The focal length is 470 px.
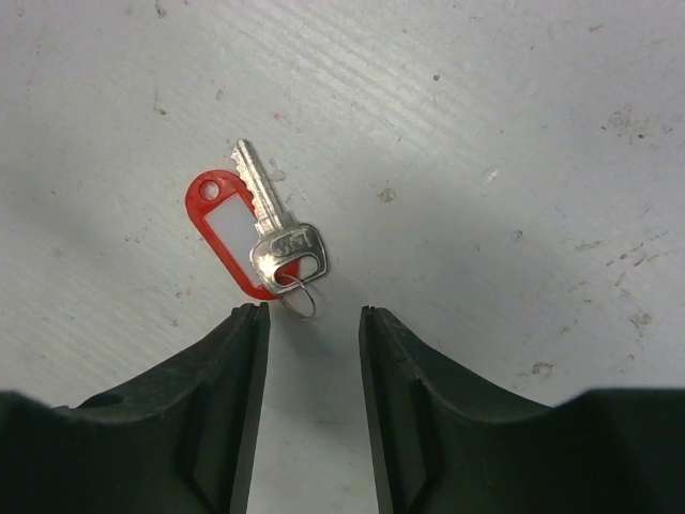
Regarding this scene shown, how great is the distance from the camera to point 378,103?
148mm

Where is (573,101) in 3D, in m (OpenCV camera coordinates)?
(0.070, -0.047, 0.144)

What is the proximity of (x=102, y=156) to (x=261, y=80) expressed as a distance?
0.063 m

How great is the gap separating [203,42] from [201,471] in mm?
131

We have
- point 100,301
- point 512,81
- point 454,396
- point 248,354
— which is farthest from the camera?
point 100,301

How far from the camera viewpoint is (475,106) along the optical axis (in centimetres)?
14.6

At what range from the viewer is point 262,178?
6.06 inches

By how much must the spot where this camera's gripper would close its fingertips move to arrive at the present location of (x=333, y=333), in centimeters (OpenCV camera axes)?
(0.6, 0.9, 1.4)

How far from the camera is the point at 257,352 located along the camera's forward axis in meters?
0.139

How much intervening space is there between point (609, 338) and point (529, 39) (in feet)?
0.324

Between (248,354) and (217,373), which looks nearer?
(217,373)

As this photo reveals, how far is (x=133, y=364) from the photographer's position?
17.2 centimetres

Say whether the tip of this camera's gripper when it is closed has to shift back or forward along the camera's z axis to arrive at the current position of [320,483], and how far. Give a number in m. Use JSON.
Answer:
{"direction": "forward", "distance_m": 0.025}

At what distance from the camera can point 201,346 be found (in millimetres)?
103

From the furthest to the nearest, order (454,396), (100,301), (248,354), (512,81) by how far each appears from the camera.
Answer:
(100,301), (512,81), (248,354), (454,396)

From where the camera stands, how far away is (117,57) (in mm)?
153

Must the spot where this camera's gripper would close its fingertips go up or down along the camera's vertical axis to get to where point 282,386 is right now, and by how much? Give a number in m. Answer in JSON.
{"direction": "down", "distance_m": 0.029}

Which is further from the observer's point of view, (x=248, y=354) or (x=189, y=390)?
(x=248, y=354)

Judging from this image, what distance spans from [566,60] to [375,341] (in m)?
0.102

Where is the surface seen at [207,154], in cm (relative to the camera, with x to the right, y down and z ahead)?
(-4.6, -3.5, 15.6)

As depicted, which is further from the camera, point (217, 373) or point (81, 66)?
point (81, 66)

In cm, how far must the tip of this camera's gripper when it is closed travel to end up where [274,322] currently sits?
2.2

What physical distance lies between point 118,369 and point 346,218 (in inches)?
4.13

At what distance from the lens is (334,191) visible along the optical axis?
0.507 feet

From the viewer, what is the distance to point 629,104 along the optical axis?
0.143 metres

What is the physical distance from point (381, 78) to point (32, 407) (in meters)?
0.136

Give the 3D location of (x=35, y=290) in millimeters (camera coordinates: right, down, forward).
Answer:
(-117, 13, 171)
